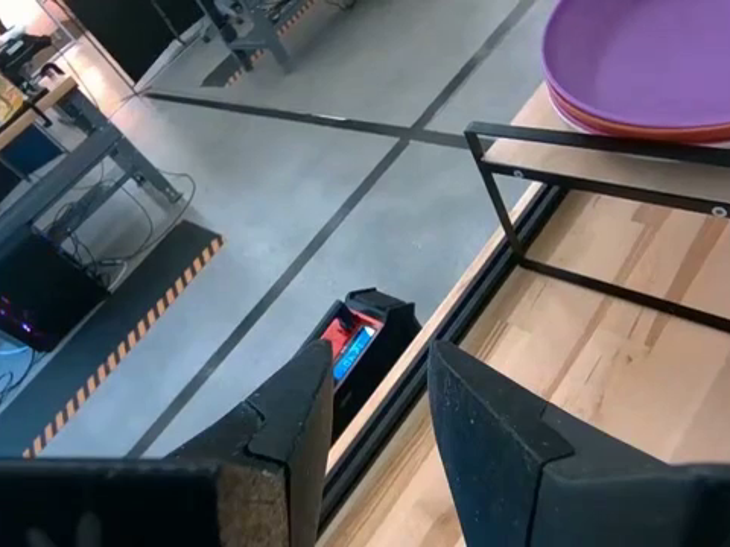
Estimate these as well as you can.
How much is the distance from the shelf at <644, 192> to the spot at pixel <519, 73>? [m] A rough figure will do. Leave out the unit.
2.2

Need depth of the shelf at <644, 192> from the camera. [m] A rough figure will do. Leave out the unit.
0.3

Depth ordering question: the spot at pixel <519, 73> in front of the spot at pixel <479, 207> relative to the camera? Reply YES or NO.
NO

Depth to the spot at pixel <370, 328>, please. [m] A rough figure will do. Leave out the unit.
1.2

